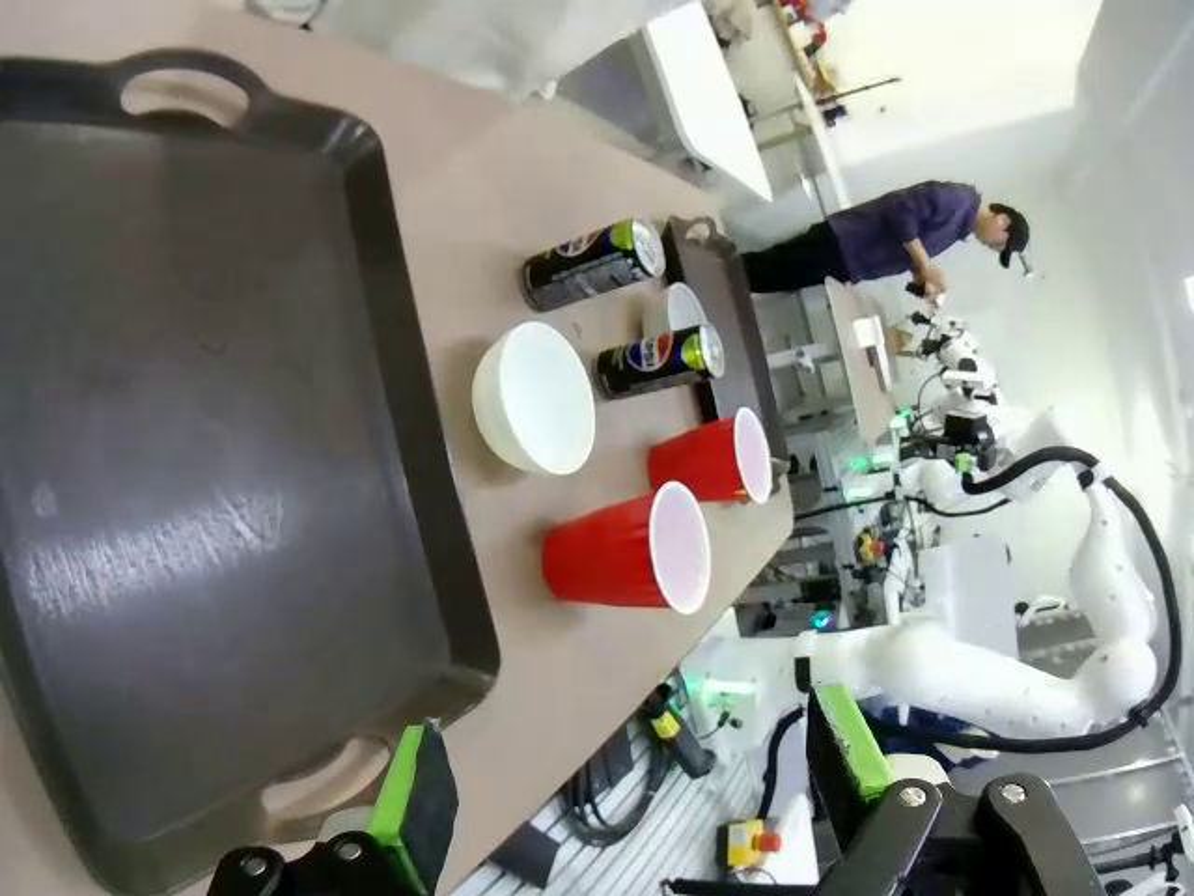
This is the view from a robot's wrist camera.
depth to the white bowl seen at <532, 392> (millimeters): 471
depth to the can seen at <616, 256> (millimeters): 508
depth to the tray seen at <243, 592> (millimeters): 299
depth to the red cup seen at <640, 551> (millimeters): 451
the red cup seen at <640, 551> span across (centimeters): 7
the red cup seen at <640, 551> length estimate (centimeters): 13
